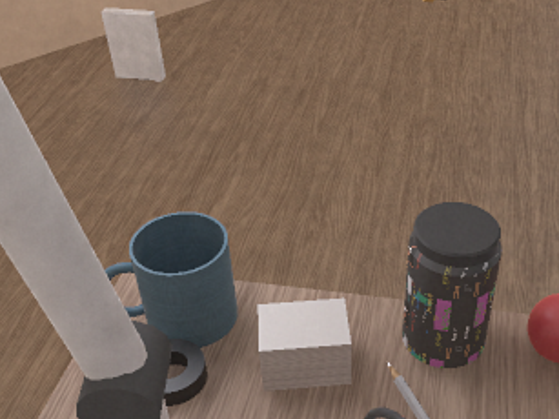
Distance of the mug seen at (x=184, y=296) relative to the spot at pixel (x=24, y=143) in mm? No need to be exact. Number only.
305
Please report the distance between the lens and the spot at pixel (x=372, y=135). In mm, please. No need to be exact. Number only.
2280
the spot at pixel (x=488, y=272) or the spot at pixel (x=512, y=130) nearer to camera
spot at pixel (x=488, y=272)
So how far away from us is the mug seen at (x=184, y=296) in this picture in mm? No need to be exact. Number only.
660
